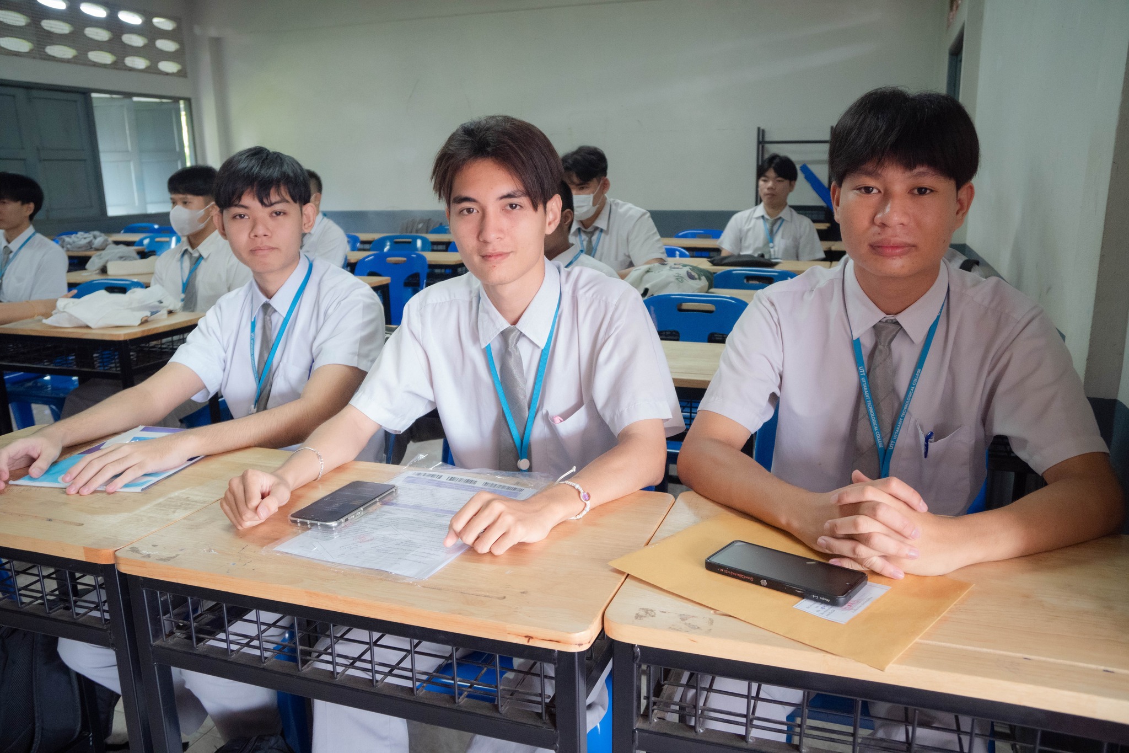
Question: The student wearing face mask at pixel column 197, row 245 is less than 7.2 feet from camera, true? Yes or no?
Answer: No

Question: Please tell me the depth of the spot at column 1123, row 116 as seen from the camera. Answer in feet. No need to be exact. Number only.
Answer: 5

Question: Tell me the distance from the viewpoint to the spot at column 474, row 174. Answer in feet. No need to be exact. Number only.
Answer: 5

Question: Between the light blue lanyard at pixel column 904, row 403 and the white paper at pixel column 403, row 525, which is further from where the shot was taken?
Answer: light blue lanyard

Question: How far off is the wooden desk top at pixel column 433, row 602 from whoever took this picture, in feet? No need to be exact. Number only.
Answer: 3

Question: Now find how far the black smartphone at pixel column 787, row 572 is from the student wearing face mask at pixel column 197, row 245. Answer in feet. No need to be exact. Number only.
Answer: 9

